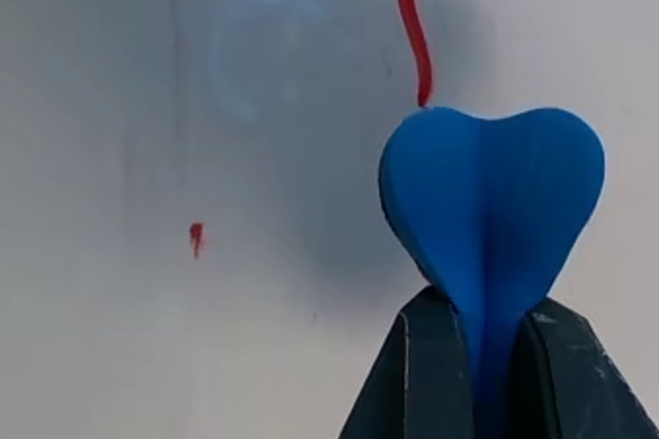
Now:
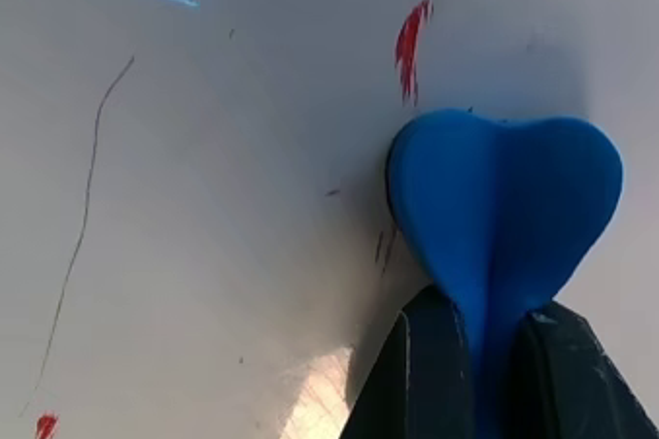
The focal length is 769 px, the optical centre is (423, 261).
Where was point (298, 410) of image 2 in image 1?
hidden
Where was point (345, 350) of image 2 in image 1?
hidden
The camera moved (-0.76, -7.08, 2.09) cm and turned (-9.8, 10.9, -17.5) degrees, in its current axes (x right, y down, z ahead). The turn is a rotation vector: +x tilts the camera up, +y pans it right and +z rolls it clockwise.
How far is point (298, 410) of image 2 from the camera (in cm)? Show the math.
Same point in image 1: hidden, so can't triangulate
Depth by eye ≈ 13.7 cm
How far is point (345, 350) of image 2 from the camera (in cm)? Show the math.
Same point in image 1: hidden, so can't triangulate
Depth by eye ≈ 13.4 cm
